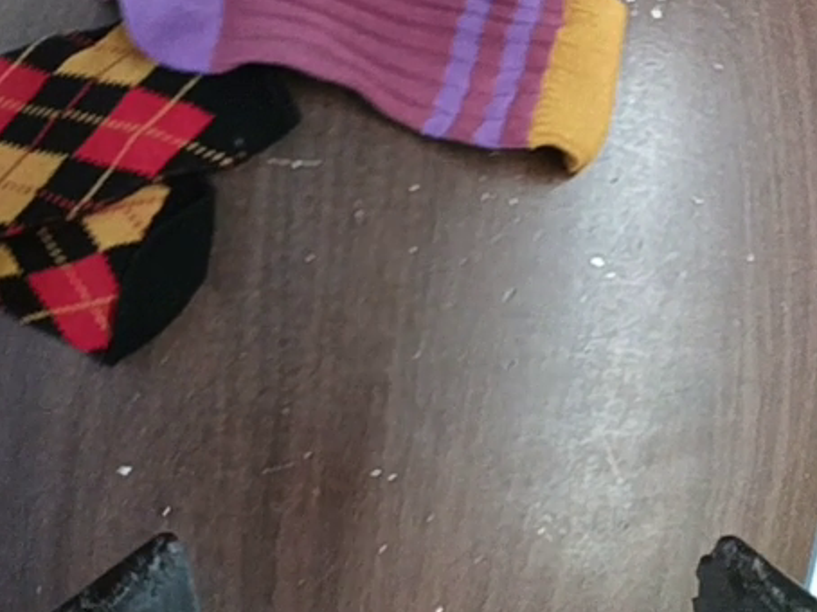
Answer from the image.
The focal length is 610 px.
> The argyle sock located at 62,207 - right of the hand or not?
Nope.
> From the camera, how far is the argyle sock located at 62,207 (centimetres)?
Roughly 19.4 cm.
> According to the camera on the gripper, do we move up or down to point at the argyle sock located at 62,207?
That's a move up.
